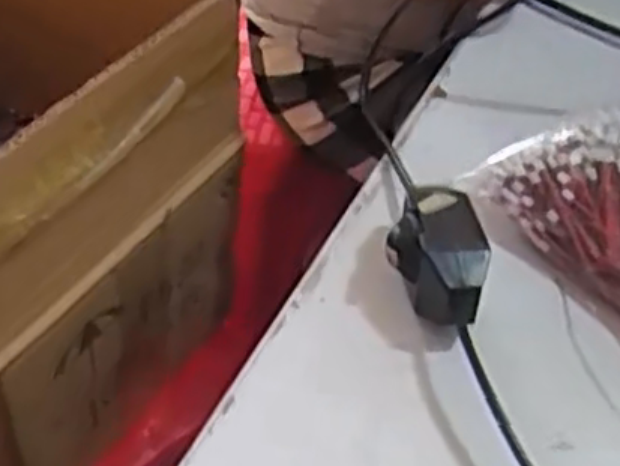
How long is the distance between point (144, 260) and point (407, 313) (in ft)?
0.803

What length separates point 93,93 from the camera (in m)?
0.461

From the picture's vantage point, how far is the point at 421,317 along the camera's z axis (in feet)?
1.209

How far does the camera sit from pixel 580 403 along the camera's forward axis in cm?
35.3

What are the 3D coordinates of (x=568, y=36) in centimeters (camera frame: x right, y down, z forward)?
(12.6, -9.7, 47.6)

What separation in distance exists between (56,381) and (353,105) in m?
0.330

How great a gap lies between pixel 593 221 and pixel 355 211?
0.308ft

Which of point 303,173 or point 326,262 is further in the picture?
point 303,173

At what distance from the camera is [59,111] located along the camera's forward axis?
1.468ft

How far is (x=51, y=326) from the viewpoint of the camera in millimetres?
503

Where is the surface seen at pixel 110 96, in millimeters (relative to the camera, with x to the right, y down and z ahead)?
(-100, -68, 468)

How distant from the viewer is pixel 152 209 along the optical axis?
55.2cm

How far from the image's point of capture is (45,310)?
1.621ft

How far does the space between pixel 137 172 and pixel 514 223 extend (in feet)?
0.713

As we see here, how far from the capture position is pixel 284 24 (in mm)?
745

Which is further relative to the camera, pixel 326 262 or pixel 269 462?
pixel 326 262

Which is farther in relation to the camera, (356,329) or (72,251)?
(72,251)

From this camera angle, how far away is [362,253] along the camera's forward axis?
38.8cm

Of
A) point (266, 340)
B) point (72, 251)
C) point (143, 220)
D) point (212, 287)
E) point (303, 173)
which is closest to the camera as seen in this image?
point (266, 340)

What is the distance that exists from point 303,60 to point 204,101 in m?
0.212

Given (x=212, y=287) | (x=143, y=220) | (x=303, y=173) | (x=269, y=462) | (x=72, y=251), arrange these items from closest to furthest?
(x=269, y=462), (x=72, y=251), (x=143, y=220), (x=212, y=287), (x=303, y=173)

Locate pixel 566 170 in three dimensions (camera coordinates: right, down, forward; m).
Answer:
(0.100, -0.025, 0.387)

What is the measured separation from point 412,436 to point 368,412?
0.016 metres
